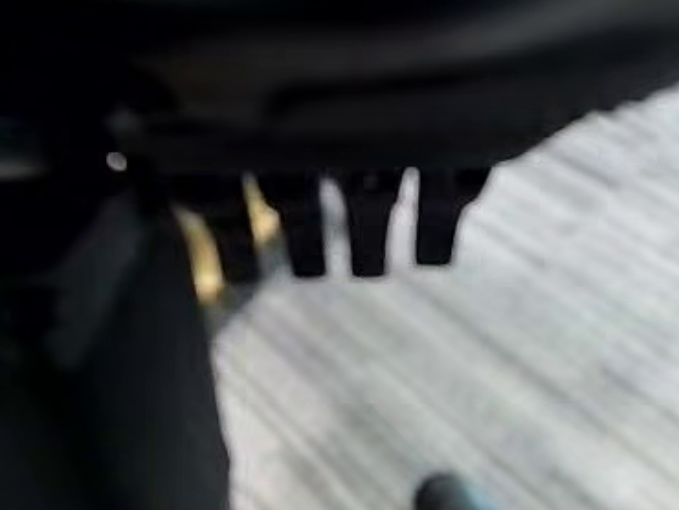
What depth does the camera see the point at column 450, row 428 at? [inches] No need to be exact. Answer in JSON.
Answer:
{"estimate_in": 20}
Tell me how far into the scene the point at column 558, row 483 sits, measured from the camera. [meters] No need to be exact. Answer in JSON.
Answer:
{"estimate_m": 0.48}
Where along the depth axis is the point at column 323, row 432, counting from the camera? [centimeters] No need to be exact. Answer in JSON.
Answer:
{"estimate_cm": 55}
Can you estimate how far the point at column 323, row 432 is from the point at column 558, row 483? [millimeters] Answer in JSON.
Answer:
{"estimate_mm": 222}
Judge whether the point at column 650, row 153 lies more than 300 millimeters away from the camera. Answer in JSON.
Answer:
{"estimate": true}
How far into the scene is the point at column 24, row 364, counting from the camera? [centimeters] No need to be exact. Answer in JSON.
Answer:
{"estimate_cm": 6}
